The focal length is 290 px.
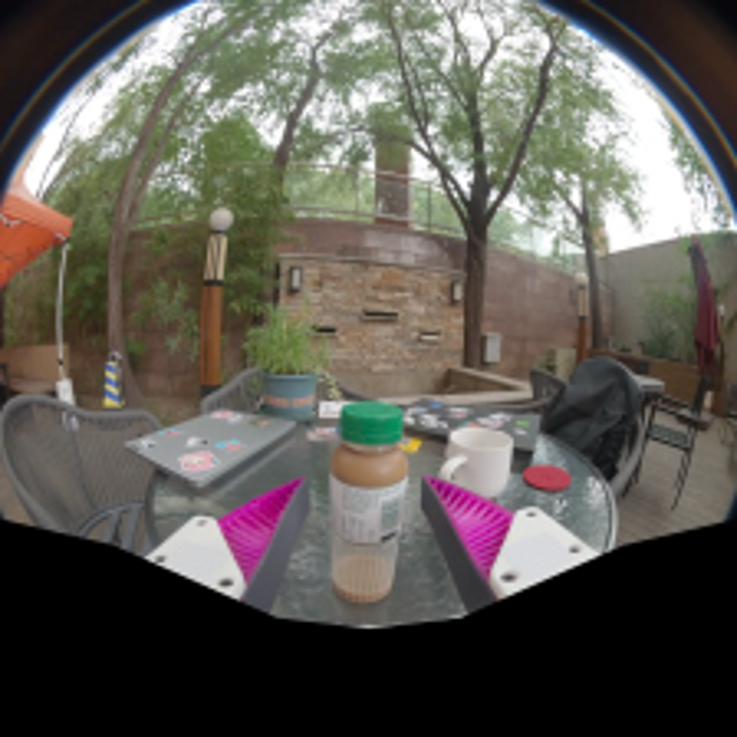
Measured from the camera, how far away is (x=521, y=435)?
0.533m

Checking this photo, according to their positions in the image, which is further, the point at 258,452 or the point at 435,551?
the point at 258,452

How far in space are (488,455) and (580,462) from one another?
28.6cm

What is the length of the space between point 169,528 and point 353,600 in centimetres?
22.6

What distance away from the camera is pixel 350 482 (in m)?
0.173

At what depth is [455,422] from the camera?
63.4cm

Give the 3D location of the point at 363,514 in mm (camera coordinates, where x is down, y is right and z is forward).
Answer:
(96, -3, 170)

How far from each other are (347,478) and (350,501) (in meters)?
0.017

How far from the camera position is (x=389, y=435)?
0.172 meters

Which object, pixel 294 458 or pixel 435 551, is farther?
pixel 294 458

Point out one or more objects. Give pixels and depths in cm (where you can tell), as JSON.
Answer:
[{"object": "clear bottle", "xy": [370, 511]}, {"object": "blue plant pot", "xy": [291, 393], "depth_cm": 64.2}, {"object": "dark bag", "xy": [597, 416]}, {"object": "glass patio table", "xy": [314, 577]}, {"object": "laptop", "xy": [215, 449], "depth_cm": 42.9}, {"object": "white cup", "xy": [485, 458], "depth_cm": 31.7}]

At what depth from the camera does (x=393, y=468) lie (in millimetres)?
174

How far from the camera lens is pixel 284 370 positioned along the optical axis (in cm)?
65.0

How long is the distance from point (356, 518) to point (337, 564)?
0.211 ft

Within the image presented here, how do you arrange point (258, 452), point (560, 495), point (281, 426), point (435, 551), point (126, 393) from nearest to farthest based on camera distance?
point (435, 551) < point (560, 495) < point (258, 452) < point (281, 426) < point (126, 393)

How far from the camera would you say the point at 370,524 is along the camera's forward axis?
0.560ft

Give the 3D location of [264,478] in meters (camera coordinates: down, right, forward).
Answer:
(0.169, -0.158, 0.394)

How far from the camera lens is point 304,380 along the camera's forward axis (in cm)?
65.0
